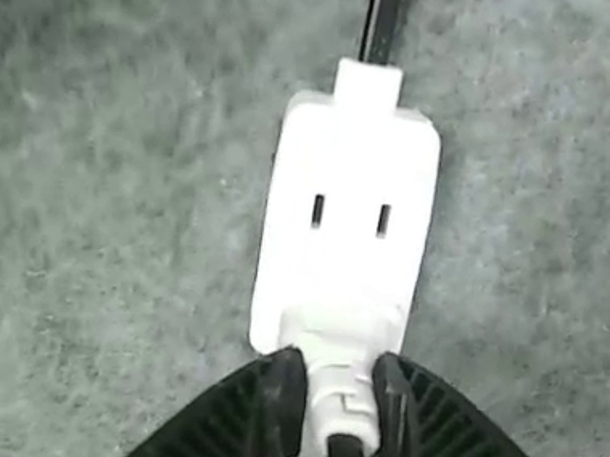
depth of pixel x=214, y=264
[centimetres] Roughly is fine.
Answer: About 13 centimeters
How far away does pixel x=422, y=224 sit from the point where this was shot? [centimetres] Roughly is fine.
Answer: About 12 centimeters
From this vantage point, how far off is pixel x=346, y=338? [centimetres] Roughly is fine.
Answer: About 13 centimeters
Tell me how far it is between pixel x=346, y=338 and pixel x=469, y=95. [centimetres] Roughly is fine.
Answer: About 5 centimeters
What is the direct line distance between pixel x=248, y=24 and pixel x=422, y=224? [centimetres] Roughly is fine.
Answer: About 4 centimeters
